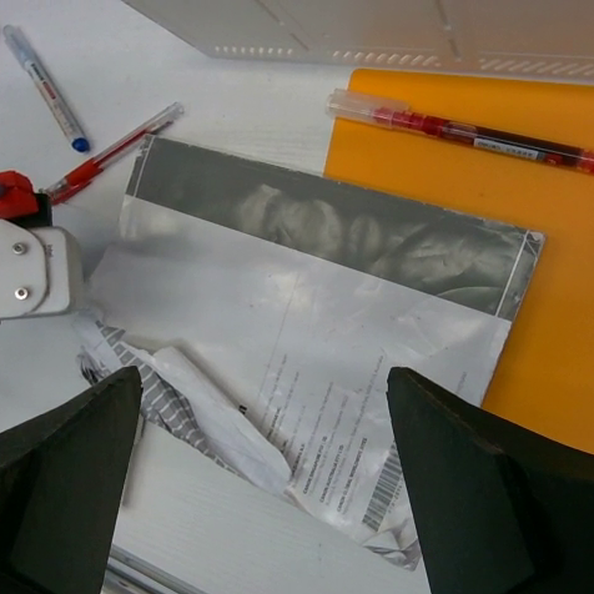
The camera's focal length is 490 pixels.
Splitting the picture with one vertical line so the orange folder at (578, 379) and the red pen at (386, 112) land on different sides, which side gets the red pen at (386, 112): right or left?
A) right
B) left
B
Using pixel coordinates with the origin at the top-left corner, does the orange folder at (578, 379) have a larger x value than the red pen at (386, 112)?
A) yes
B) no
A
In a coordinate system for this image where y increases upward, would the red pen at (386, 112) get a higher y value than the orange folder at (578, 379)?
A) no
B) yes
B
